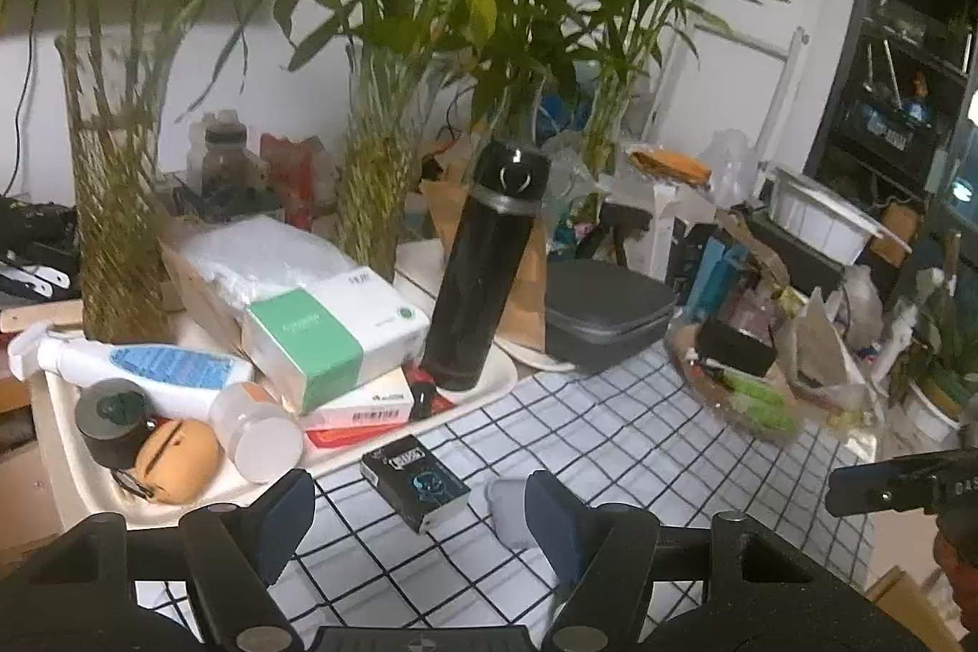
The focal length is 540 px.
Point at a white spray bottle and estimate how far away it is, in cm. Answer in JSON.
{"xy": [138, 365], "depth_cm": 38.8}
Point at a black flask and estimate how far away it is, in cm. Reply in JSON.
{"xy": [483, 268], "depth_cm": 46.5}
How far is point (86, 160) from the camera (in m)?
0.328
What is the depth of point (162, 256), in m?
0.435
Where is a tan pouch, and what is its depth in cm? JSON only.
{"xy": [177, 455], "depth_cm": 33.4}
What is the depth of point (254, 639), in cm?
5.8
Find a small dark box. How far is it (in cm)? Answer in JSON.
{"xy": [416, 482], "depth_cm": 38.8}
